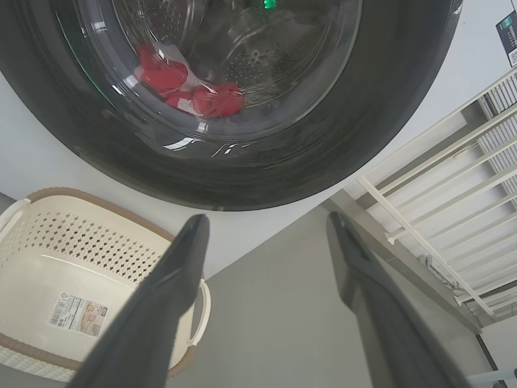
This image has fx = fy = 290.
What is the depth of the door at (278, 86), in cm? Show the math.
True span ≈ 47.4 cm
Edge pixels: (11, 86), (431, 86)
Apparent span = 431 − 11 = 420 px
Depth = focal length × true span ÷ apparent span = 290 × 47.4 ÷ 420 = 32.7 cm
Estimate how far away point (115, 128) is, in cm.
37.7
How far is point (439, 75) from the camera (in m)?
0.37
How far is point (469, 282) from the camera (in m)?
2.18
